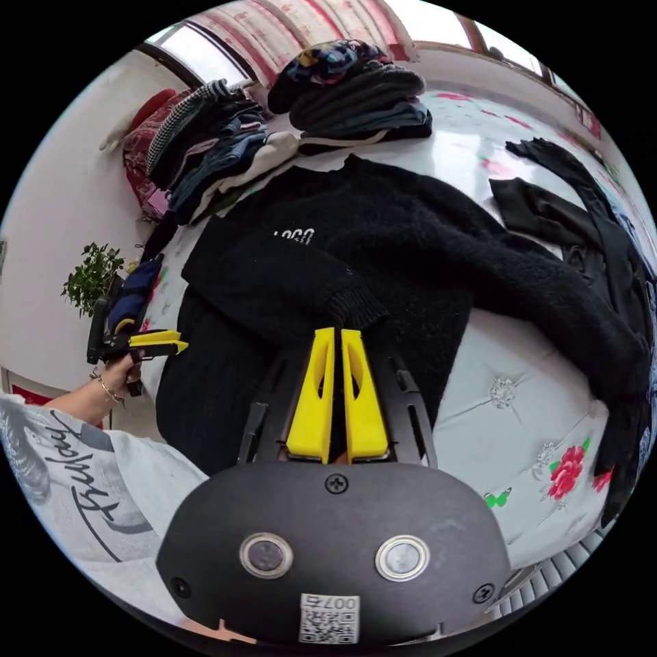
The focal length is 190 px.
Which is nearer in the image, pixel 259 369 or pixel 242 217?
pixel 259 369

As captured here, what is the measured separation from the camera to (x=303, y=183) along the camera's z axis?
1.283 feet

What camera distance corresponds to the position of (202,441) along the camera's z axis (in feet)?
0.963

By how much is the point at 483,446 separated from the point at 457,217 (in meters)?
0.332

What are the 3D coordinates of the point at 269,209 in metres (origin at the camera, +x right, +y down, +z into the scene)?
(-0.147, -0.312, 0.407)

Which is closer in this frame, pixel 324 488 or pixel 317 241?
pixel 324 488

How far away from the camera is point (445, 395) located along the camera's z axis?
0.679 ft

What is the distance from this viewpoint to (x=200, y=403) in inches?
12.48

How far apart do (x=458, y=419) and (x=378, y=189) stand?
41.2cm

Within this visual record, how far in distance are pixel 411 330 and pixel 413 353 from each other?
0.029 m

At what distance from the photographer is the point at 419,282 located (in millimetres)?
233

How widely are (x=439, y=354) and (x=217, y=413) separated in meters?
0.366

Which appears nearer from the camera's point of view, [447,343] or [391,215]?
[447,343]

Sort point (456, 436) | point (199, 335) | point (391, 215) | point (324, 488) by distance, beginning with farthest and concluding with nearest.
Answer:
point (199, 335)
point (391, 215)
point (456, 436)
point (324, 488)

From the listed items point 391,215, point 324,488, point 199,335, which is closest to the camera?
point 324,488

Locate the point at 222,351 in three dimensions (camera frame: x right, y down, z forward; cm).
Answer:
(-19.8, 3.1, 32.5)

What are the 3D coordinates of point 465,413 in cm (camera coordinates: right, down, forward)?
(17.3, 9.8, 19.2)

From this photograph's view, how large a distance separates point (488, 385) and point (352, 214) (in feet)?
1.140

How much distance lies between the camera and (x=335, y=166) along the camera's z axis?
41.2 centimetres

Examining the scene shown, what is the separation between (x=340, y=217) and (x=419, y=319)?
236 mm

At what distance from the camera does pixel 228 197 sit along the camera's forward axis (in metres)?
0.559

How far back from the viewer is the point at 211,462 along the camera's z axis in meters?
0.276

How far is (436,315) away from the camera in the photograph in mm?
214
